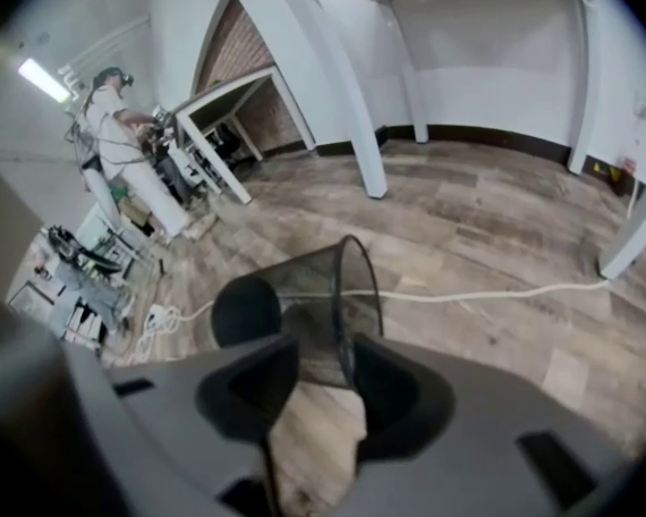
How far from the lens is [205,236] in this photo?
43.64 inches

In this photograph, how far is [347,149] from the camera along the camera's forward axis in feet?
2.854

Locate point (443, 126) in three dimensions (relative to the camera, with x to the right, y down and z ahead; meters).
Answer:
(0.576, -0.621, 0.571)

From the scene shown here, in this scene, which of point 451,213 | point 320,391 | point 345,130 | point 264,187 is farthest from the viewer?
point 264,187

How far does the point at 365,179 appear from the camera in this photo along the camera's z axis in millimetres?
522

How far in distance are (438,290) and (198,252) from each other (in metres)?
1.265

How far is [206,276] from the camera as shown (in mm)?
741

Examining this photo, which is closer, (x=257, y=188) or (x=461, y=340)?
(x=461, y=340)

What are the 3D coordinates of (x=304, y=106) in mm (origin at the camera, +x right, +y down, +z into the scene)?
(-109, -896, 783)

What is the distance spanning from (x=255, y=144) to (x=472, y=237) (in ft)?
8.021

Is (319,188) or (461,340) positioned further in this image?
(319,188)

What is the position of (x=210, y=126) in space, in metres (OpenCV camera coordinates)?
(-1.239, -1.438, 1.346)

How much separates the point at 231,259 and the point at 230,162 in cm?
215.7

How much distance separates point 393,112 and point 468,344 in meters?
1.029

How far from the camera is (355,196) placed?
24.43 inches

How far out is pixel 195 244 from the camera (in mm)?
1118

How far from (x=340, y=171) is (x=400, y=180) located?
1.140ft

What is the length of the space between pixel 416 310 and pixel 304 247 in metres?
0.385

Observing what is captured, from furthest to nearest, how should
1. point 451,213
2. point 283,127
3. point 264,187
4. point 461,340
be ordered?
point 283,127 → point 264,187 → point 451,213 → point 461,340

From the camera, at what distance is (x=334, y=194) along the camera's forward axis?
69.1 centimetres

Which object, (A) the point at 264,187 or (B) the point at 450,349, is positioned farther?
(A) the point at 264,187

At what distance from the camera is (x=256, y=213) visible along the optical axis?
91.7 centimetres

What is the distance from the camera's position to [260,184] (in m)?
1.280
